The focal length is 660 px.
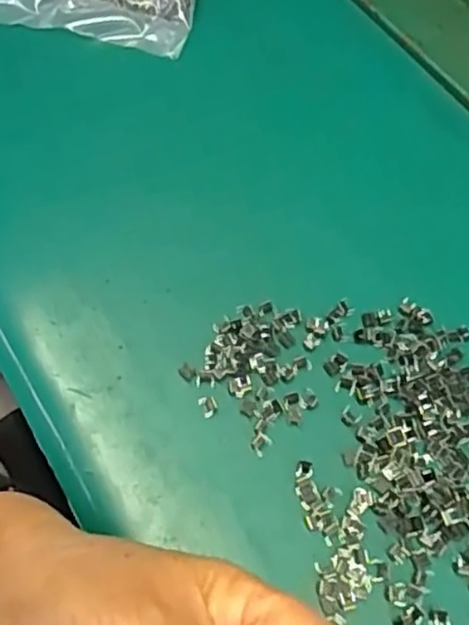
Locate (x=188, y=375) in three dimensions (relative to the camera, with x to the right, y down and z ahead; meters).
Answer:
(-0.022, 0.030, 0.315)

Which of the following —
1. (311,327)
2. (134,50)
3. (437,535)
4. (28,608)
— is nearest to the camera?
(28,608)

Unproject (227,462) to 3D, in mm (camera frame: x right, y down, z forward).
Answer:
(-3, 67, 300)

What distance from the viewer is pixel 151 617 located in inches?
8.08

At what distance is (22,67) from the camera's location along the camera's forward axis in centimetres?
43.7

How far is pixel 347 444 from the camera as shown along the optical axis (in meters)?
0.31

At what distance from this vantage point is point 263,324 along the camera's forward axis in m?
0.33

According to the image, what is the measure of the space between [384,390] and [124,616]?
161mm

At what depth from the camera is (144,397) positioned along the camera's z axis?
1.012ft

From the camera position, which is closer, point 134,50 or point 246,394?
point 246,394

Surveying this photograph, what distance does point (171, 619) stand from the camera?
0.678 ft

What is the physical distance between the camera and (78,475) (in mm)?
296

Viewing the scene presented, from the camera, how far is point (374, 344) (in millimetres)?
328

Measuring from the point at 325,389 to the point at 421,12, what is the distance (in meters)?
0.27

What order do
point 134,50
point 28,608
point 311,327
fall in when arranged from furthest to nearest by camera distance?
point 134,50 → point 311,327 → point 28,608

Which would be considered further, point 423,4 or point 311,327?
point 423,4

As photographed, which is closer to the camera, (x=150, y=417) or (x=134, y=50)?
(x=150, y=417)

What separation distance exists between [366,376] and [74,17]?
0.28 metres

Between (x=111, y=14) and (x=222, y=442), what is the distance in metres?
0.28

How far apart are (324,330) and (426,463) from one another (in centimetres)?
7.5

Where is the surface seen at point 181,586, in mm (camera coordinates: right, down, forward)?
(-17, 88, 218)

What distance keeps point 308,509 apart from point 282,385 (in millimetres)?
57

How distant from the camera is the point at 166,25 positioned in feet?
1.33
